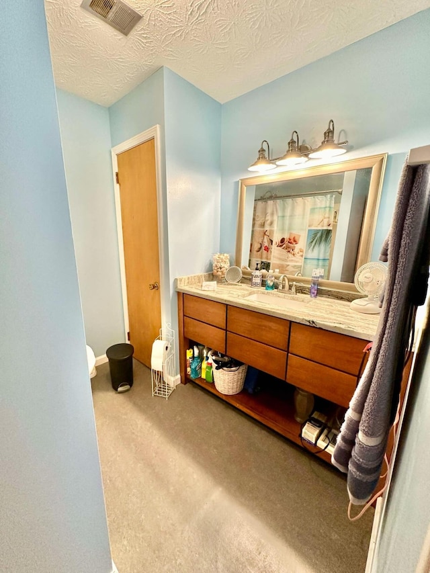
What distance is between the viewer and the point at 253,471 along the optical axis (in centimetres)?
131

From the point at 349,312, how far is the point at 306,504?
1.05 meters

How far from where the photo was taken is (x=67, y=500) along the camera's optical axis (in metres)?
0.68

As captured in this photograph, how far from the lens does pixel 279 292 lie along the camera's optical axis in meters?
1.79

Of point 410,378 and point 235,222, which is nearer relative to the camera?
point 410,378

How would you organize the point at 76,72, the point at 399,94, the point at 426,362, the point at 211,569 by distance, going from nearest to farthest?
1. the point at 426,362
2. the point at 211,569
3. the point at 399,94
4. the point at 76,72

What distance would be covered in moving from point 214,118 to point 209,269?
135cm

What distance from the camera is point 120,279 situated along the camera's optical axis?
2.41 metres

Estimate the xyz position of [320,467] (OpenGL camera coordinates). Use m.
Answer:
(0.64, -1.09, -1.33)

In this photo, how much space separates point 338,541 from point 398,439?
2.70 ft

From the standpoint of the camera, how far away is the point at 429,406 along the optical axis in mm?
417

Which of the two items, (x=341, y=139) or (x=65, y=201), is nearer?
(x=65, y=201)

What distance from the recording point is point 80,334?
0.64 m

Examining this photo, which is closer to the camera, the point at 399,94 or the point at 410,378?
the point at 410,378

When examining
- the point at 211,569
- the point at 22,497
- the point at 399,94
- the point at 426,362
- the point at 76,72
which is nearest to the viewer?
the point at 426,362

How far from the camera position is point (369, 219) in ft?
4.69

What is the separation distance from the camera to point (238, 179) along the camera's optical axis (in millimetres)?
2025

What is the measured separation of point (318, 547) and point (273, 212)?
1.97 metres

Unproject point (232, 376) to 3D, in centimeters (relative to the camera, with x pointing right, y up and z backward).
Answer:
(14, -71, -175)

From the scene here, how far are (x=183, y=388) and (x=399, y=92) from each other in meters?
2.56

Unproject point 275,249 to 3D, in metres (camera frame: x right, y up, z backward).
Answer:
(0.51, 0.31, -1.87)

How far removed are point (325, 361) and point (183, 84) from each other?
216 centimetres

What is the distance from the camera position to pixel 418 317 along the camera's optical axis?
113 centimetres
